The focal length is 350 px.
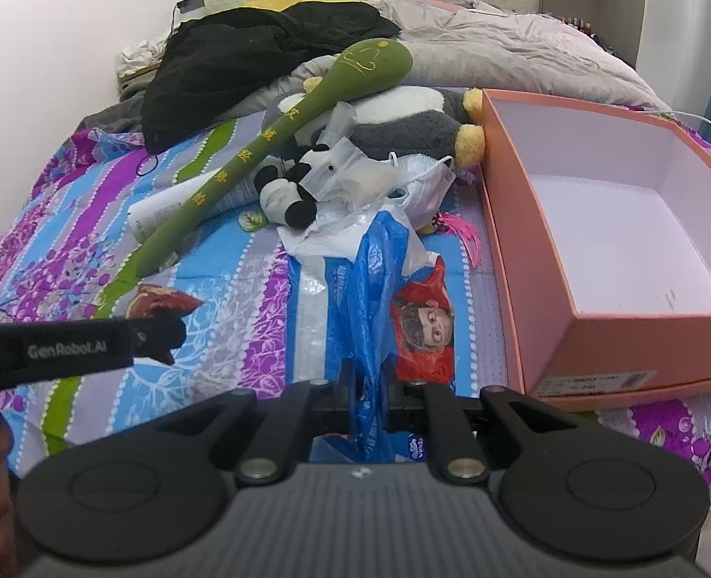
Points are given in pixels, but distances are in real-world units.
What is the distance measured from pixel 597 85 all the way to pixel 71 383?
3.406ft

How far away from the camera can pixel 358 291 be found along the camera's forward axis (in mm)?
143

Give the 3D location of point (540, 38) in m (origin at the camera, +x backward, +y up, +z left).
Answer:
(-0.771, 0.763, -0.562)

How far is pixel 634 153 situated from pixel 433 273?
444 mm

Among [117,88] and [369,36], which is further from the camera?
[117,88]

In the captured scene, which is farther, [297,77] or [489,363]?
[297,77]

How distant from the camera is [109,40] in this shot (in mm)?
1157

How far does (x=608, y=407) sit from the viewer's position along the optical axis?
8.29 inches

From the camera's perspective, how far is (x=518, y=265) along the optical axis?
0.798ft

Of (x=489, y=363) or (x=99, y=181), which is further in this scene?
(x=99, y=181)

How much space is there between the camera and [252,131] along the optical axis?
57.1cm

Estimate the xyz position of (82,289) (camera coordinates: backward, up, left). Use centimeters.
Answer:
(-37.0, -0.3, 36.3)

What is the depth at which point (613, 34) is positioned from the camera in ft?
3.778

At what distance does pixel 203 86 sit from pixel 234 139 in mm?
134

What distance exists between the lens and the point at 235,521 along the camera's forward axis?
4.3cm

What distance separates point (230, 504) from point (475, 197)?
0.417m

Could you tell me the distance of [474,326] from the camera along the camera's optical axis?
0.945 ft

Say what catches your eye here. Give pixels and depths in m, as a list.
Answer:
- blue plastic bag [371, 291]: 0.144 m
- open orange box [596, 339]: 0.151 m
